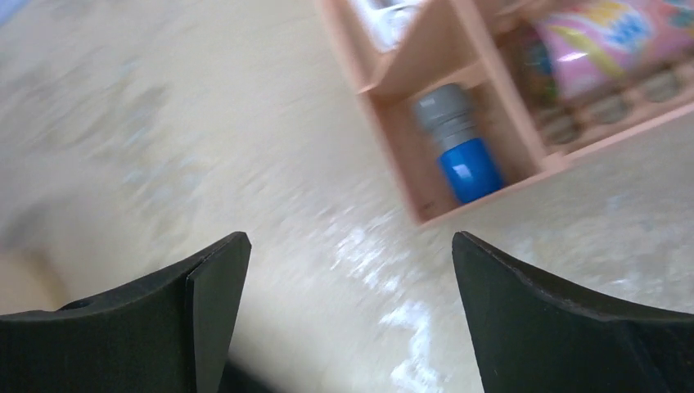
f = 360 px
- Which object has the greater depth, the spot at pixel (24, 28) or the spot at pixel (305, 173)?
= spot at pixel (24, 28)
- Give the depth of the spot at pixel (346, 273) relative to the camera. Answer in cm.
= 24.9
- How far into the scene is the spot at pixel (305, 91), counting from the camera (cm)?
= 26.1
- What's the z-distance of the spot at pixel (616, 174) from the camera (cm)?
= 19.0
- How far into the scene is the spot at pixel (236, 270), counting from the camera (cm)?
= 13.2
